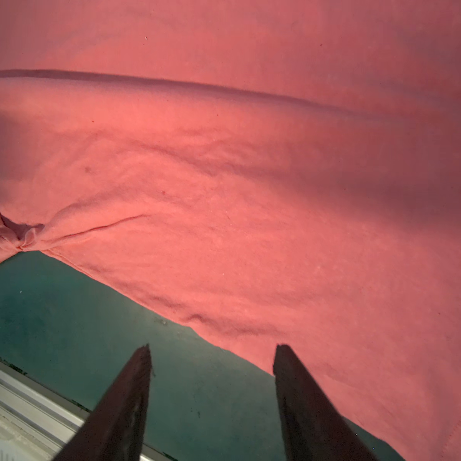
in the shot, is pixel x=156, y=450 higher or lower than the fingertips lower
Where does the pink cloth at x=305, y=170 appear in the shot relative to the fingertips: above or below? above
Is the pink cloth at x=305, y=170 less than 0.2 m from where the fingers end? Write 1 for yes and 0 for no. 1
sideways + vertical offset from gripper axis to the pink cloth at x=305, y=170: right by 0.072 m / up by 0.035 m
